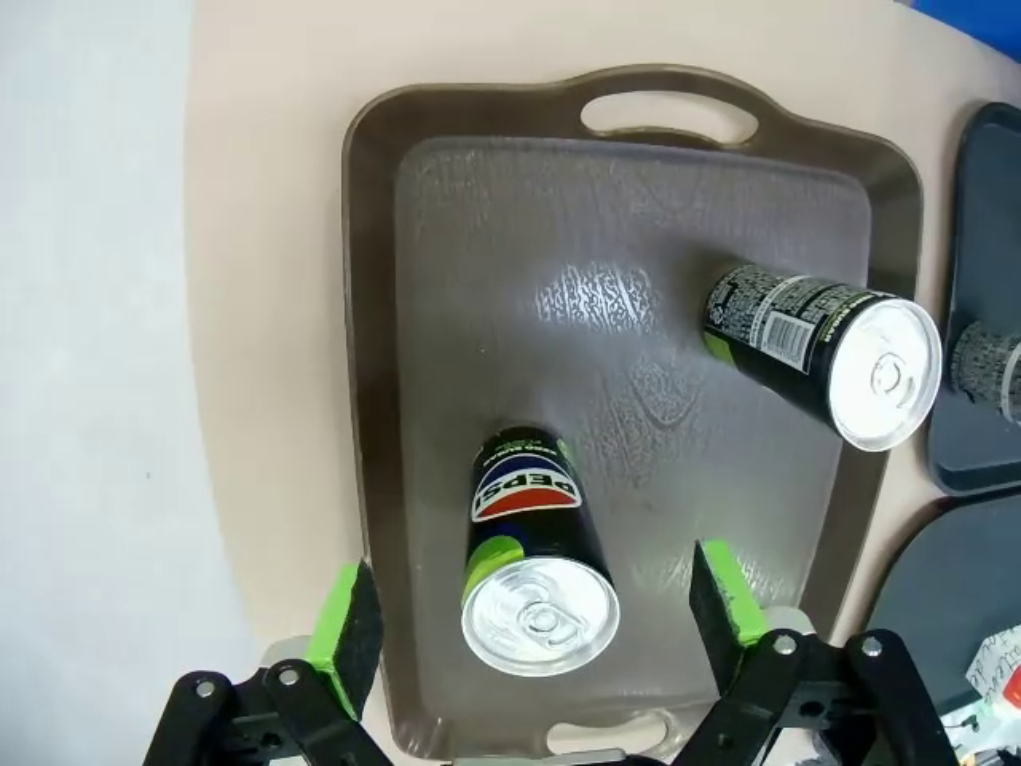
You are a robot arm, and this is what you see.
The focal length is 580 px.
lens-to-can @ <540, 607> distance	179 millimeters
the can @ <540, 607> width, estimated	45 millimeters
the brown tray camera distance	260 millimeters
